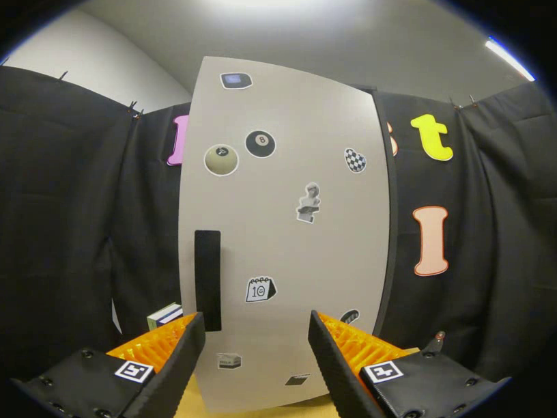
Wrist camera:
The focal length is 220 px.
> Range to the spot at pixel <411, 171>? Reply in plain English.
The spot at pixel <411, 171> sits about 75.5 centimeters away.
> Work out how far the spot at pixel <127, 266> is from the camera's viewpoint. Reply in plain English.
The spot at pixel <127, 266> sits about 78.0 centimeters away.
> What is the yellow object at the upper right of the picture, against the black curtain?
It is a yellow cutout shaped like a lowercase letter t.
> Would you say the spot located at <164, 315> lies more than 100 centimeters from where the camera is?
No.
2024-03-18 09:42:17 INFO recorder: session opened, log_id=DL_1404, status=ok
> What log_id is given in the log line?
The log_id is DL_1404.
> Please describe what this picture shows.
A gripper with two orange-padded fingers faces a pale, door-like panel dotted with stickers, with black curtains and colourful letter shapes on either side.
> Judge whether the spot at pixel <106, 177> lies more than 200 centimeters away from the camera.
No.
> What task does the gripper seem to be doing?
It seems to be approaching a light-coloured panel with a black handle, perhaps to open it.
